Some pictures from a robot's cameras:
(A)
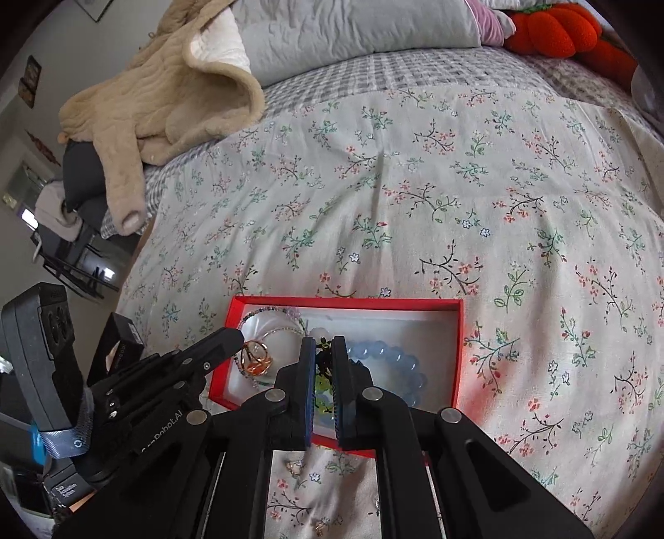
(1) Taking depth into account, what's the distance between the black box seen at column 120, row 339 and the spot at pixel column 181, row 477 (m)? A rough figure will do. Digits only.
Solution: 0.40
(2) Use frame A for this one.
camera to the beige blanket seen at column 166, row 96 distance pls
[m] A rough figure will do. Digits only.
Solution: 0.59
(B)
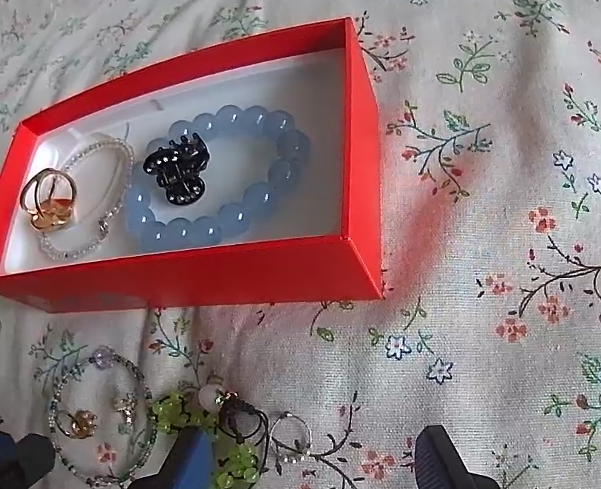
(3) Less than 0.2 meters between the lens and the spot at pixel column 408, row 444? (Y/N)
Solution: Y
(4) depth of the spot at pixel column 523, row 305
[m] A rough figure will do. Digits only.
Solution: 0.16
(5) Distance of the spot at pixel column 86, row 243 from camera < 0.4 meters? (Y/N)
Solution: Y
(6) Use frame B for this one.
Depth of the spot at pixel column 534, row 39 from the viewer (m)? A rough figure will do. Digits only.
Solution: 0.20
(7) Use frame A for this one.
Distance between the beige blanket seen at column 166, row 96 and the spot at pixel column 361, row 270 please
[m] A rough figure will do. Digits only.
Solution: 0.95
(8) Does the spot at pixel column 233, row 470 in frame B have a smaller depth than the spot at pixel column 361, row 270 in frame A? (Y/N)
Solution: Y
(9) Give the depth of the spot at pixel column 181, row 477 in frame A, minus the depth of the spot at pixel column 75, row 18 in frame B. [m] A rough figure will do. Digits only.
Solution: -0.34
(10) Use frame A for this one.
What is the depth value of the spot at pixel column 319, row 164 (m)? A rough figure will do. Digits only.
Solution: 0.35
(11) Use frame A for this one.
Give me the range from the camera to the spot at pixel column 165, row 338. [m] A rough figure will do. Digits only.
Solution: 0.31
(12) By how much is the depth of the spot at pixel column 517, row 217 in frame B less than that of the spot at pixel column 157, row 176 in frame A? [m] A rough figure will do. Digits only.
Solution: 0.50
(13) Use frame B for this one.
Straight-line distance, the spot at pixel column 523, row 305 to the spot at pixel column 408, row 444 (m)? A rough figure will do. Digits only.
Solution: 0.07
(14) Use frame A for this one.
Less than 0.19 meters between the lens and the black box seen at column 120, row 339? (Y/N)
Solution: N
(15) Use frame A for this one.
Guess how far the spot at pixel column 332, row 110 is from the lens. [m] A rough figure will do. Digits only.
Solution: 0.33
